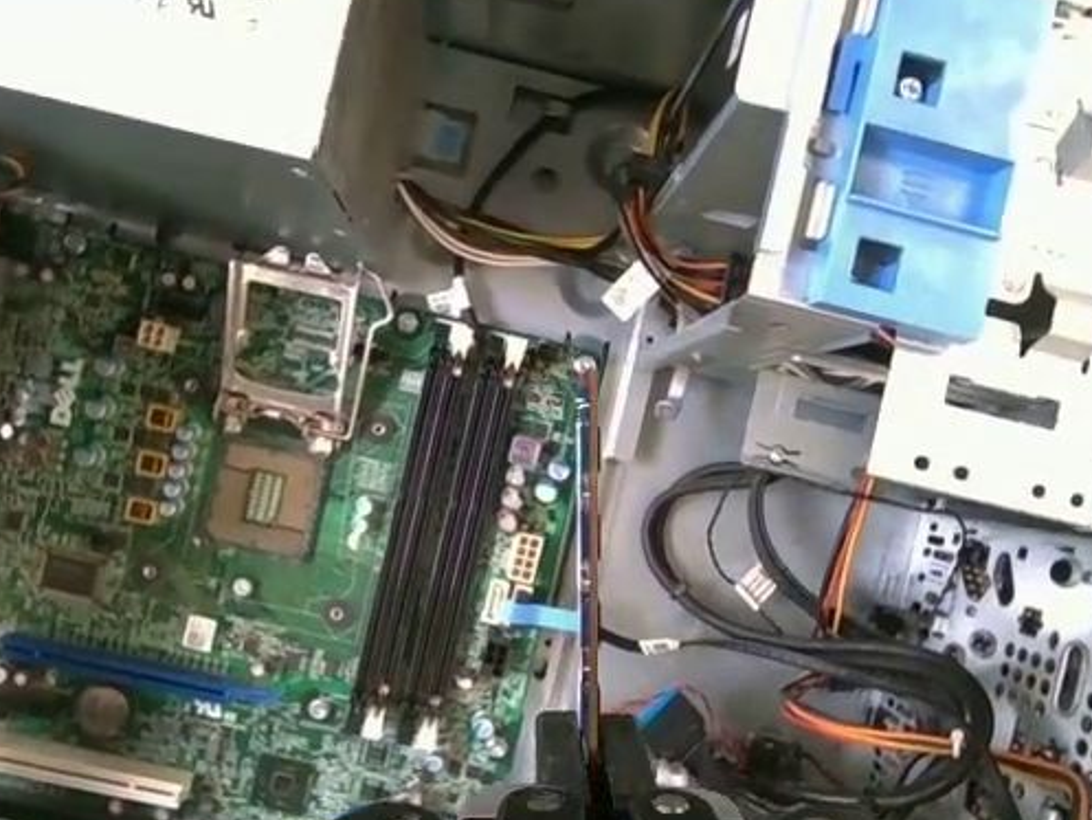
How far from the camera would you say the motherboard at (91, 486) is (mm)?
about 337 mm

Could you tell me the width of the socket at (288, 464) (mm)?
about 41 mm

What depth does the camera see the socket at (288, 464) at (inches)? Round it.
about 13 in

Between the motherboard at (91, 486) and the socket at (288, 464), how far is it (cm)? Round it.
about 8 cm

